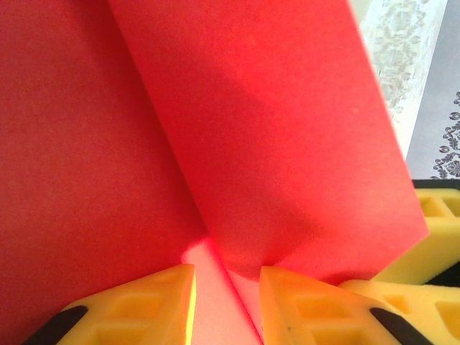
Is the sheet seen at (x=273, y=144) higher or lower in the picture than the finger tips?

higher

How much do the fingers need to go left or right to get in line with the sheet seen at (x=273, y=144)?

1.1 cm to the right

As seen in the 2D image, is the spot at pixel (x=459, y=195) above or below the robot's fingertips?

above

